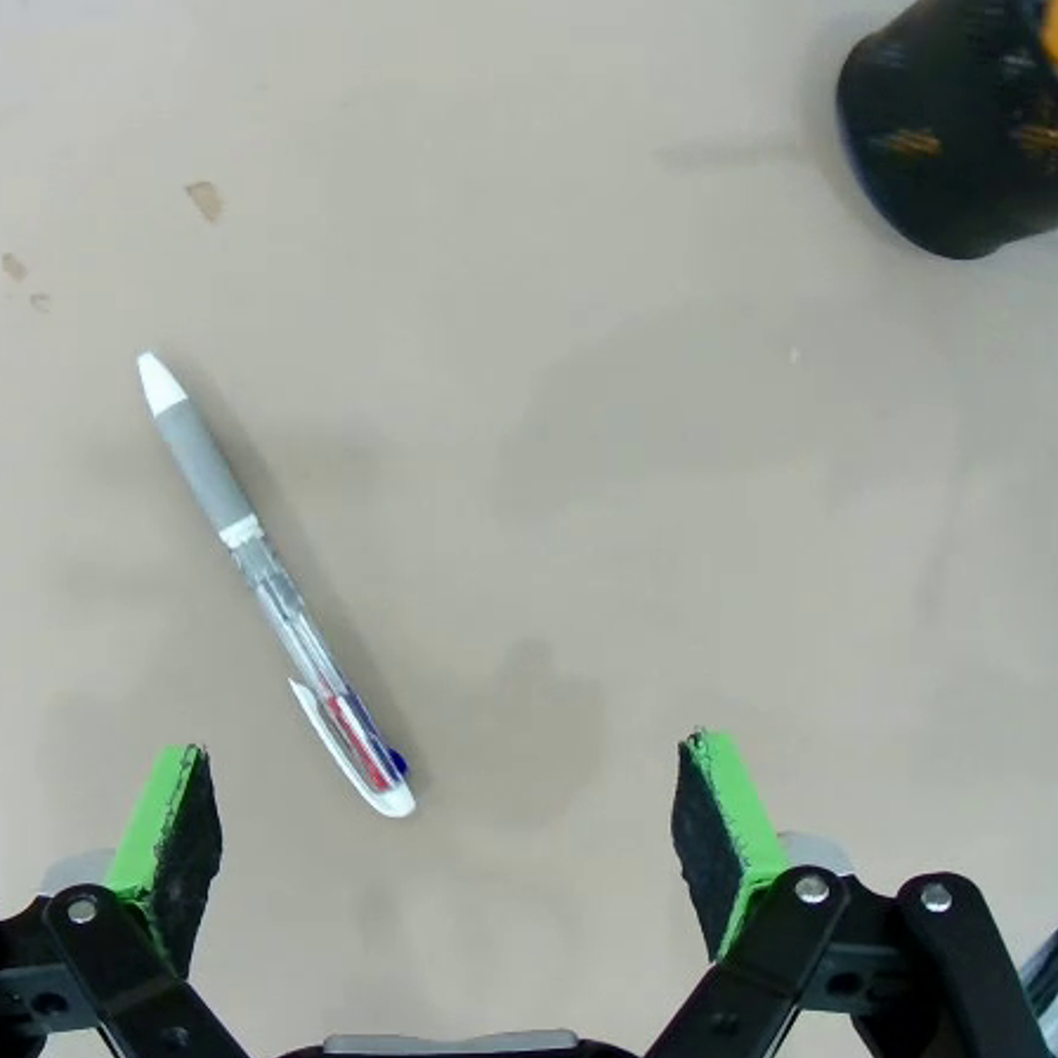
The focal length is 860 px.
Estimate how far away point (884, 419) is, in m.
0.229
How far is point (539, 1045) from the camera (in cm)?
8.0
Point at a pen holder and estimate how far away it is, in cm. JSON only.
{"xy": [976, 152], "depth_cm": 16.8}
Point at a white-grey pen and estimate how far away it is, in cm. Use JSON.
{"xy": [327, 695], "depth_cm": 22.4}
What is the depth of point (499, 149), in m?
0.217
